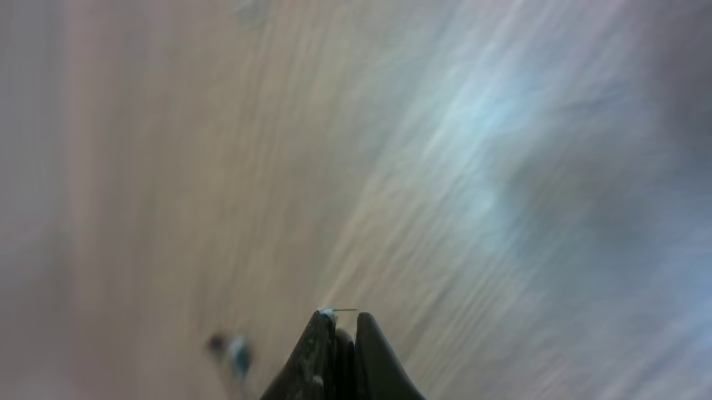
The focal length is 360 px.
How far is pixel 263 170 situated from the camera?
0.28m

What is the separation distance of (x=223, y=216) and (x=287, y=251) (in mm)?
74

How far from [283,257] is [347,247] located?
64 mm

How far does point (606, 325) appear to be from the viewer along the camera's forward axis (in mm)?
180

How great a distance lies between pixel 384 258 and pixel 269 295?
0.407ft

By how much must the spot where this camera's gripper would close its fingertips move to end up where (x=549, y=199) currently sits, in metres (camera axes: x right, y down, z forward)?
(0.098, -0.034, 0.085)

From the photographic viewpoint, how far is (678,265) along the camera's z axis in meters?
0.16

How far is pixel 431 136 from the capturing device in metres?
0.20

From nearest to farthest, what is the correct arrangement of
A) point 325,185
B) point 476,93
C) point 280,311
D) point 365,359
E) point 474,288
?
1. point 365,359
2. point 476,93
3. point 474,288
4. point 325,185
5. point 280,311

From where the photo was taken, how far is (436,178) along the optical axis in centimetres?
20.7

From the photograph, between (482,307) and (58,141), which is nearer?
(482,307)

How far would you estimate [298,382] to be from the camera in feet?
0.20

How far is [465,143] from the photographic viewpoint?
194 millimetres

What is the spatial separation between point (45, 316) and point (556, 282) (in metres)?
0.69

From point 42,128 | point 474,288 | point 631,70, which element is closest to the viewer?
point 631,70

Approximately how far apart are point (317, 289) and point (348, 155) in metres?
0.11

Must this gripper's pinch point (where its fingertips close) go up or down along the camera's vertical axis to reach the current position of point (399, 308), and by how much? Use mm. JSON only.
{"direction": "down", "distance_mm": 39}

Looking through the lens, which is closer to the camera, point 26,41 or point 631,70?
point 631,70

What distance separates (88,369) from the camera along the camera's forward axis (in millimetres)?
611

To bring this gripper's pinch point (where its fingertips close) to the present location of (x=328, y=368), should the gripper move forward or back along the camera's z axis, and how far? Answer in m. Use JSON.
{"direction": "back", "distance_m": 0.029}

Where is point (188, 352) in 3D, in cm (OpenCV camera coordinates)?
(-18.9, 17.8, 41.2)

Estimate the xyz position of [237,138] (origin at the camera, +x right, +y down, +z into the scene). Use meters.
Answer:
(-0.090, -0.047, 0.282)

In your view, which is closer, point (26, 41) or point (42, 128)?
point (26, 41)

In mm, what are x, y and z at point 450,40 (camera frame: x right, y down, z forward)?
(50, -81, 185)

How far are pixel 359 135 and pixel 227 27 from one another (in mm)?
131

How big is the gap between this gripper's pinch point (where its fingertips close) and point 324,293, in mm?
187

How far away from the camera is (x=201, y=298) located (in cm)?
36.7
